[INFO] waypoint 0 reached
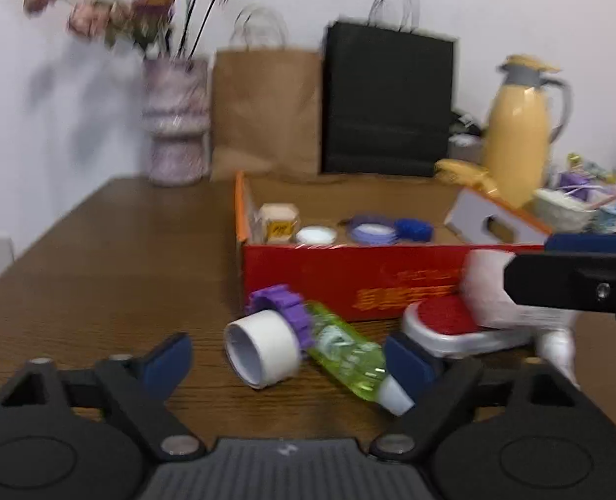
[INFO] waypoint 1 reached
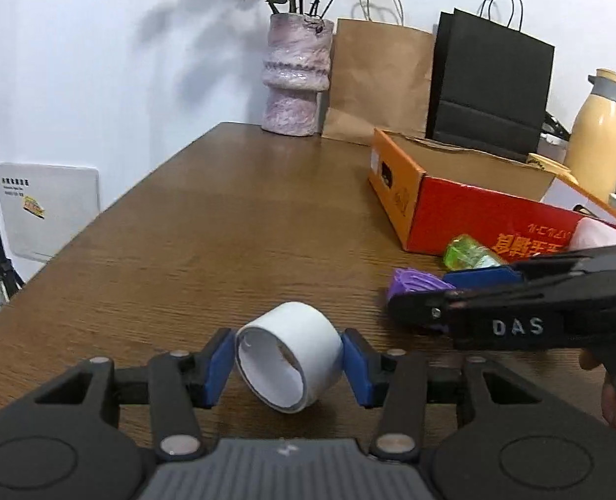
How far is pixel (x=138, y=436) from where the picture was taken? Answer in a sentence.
From where the picture was taken, pixel (x=138, y=436) is about 13.1 cm away.
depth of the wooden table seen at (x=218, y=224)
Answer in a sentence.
From where the picture was taken, the wooden table seen at (x=218, y=224) is about 31.7 cm away.
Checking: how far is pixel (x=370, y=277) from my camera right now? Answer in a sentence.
Measured from the camera, pixel (x=370, y=277) is 27.5 cm away.
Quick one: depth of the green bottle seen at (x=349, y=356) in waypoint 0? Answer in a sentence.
The z-distance from the camera to the green bottle seen at (x=349, y=356) in waypoint 0 is 22.0 cm.
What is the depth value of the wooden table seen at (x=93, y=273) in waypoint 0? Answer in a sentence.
The distance between the camera and the wooden table seen at (x=93, y=273) in waypoint 0 comes out to 33.0 cm.
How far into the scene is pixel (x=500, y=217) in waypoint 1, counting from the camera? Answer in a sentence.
From the lens, pixel (x=500, y=217) in waypoint 1 is about 29.8 cm away.
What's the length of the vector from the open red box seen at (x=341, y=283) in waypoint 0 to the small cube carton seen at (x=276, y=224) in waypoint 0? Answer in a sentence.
The direct distance between the open red box seen at (x=341, y=283) in waypoint 0 and the small cube carton seen at (x=276, y=224) in waypoint 0 works out to 16.8 cm.
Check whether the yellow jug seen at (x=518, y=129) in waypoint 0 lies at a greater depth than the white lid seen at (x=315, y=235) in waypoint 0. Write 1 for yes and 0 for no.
1
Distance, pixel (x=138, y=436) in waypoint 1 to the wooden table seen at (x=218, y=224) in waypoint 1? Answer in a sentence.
Pixel (x=138, y=436) in waypoint 1 and the wooden table seen at (x=218, y=224) in waypoint 1 are 21.3 cm apart.
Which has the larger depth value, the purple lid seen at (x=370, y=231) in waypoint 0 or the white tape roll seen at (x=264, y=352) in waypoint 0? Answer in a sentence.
Looking at the purple lid seen at (x=370, y=231) in waypoint 0 and the white tape roll seen at (x=264, y=352) in waypoint 0, the one further back is the purple lid.
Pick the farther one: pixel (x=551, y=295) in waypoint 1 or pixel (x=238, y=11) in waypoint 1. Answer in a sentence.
When pixel (x=551, y=295) in waypoint 1 and pixel (x=238, y=11) in waypoint 1 are compared by camera distance, the farther is pixel (x=238, y=11) in waypoint 1.
